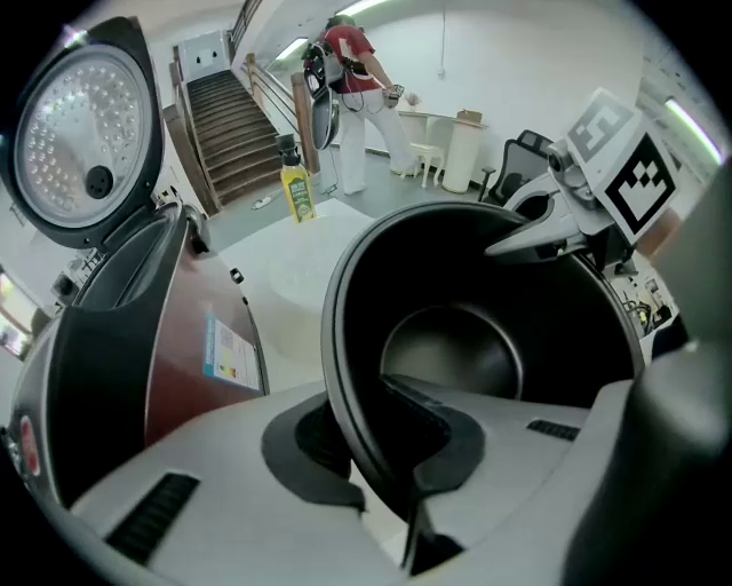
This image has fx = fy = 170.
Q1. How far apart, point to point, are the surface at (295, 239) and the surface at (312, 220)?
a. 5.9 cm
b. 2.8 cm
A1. a

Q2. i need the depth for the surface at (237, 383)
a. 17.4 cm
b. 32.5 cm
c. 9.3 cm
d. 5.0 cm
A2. c

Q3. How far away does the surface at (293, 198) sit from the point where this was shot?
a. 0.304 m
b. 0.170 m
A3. a

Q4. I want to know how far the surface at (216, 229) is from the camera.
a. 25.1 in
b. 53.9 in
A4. b

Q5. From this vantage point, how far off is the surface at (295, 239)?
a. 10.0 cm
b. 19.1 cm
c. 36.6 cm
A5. c

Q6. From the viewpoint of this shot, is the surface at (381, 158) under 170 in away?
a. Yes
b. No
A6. a

